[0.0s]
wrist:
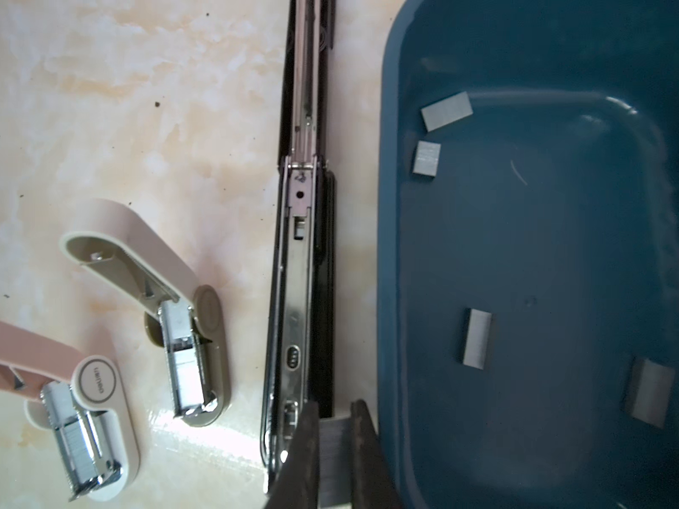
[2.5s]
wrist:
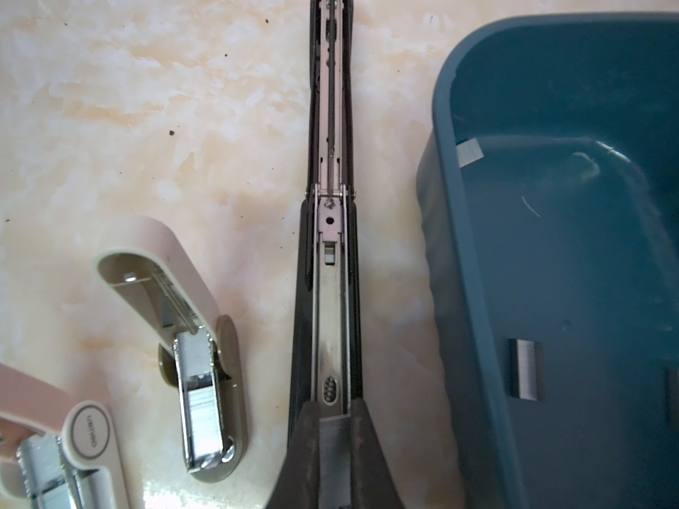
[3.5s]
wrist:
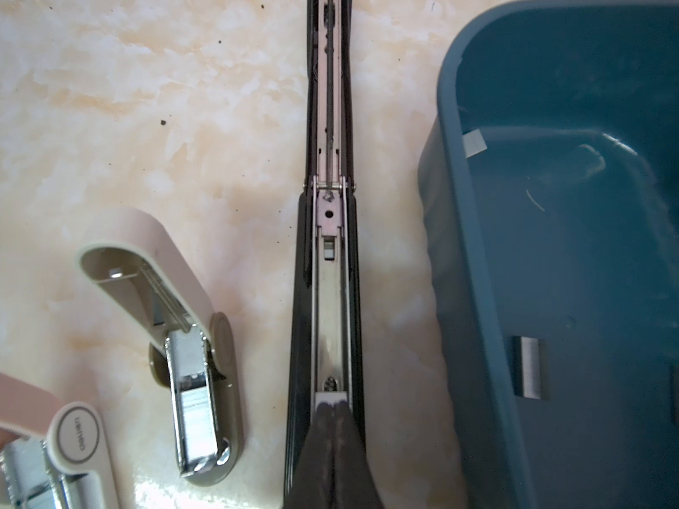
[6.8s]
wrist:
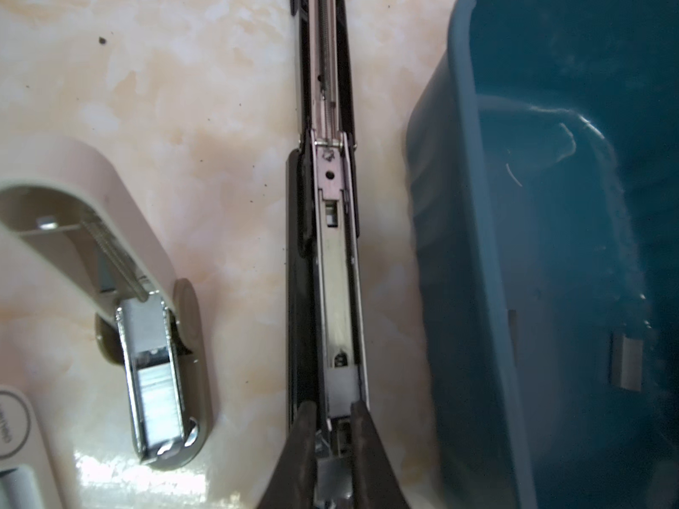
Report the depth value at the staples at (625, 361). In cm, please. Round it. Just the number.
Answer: 16
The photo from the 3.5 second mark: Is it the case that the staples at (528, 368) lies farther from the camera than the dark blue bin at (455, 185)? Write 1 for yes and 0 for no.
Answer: 1
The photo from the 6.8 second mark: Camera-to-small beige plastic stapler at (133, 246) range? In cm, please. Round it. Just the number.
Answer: 8
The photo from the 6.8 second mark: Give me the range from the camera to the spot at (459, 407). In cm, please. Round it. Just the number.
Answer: 11
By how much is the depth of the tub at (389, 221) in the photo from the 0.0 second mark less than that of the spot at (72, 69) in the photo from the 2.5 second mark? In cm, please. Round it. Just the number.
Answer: 9
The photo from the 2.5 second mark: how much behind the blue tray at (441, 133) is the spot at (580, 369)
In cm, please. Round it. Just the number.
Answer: 4
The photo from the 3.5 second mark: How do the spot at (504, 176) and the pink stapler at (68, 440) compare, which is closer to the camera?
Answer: pink stapler at (68, 440)
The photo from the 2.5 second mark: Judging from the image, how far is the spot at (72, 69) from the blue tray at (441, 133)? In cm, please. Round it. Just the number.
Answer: 24
